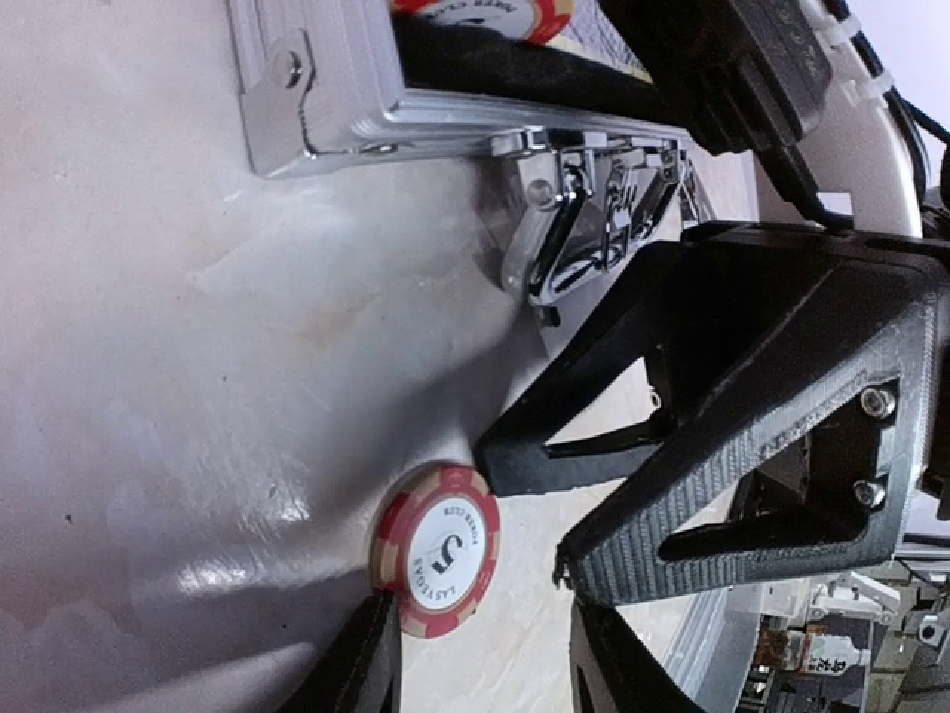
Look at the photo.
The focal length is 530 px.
Q: how far forward along the tool axis is the single red chip relative to the finger tips
Answer in inches. Leave out the unit.
A: 0.6
Q: Tell me the sideways distance I'd have to cover to line up with the single red chip. Answer in inches.
A: 0.4 to the left
